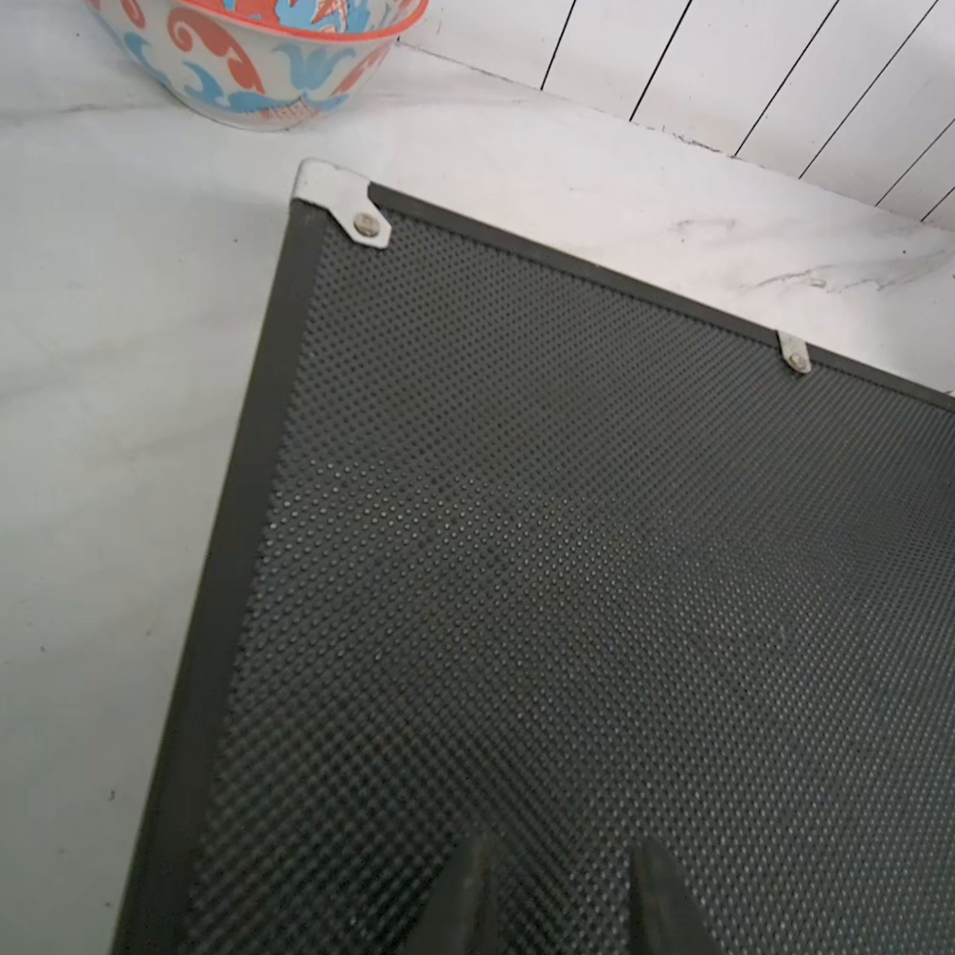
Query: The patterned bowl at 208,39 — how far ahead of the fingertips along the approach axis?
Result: 171 millimeters
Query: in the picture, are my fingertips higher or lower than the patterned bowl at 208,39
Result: lower
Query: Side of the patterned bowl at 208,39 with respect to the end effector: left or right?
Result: left
